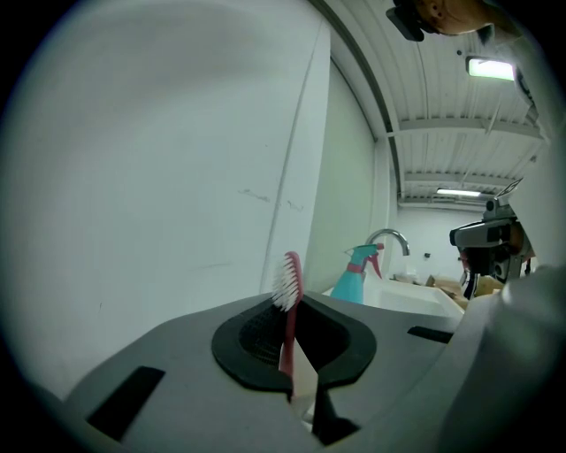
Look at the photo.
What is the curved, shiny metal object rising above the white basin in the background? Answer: A faucet
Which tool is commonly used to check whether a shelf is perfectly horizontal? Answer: A spirit level
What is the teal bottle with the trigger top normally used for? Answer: It is normally used for spraying liquid, such as a cleaning solution, onto surfaces.
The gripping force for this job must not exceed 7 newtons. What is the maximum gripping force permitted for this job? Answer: The maximum gripping force permitted is 7 newtons.
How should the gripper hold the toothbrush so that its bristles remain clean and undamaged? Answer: It should grasp the toothbrush gently by the handle and avoid pressing on the bristles.
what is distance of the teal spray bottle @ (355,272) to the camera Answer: Close to 0.261m.
